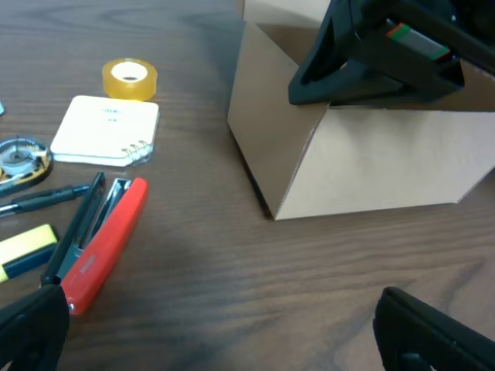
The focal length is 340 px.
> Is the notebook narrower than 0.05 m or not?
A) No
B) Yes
A
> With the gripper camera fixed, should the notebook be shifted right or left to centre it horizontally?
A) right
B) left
A
